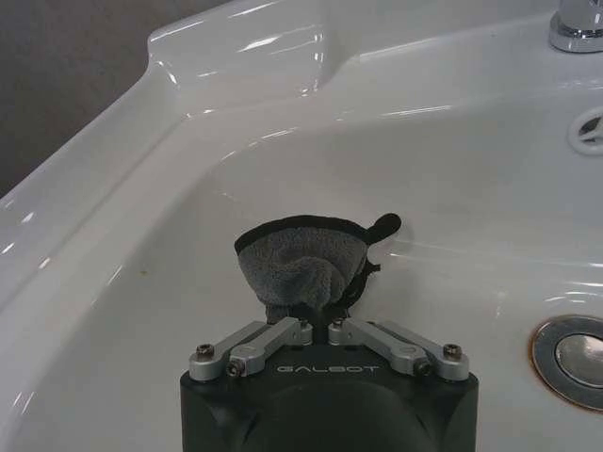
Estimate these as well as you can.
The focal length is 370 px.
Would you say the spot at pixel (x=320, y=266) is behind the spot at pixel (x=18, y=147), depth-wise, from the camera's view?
Nope
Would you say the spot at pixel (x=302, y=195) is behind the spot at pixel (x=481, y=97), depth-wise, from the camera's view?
Yep
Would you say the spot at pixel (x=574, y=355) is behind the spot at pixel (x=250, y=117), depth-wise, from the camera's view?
Nope
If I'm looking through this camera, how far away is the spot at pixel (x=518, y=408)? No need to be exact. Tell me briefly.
The spot at pixel (x=518, y=408) sits 22 cm from the camera.
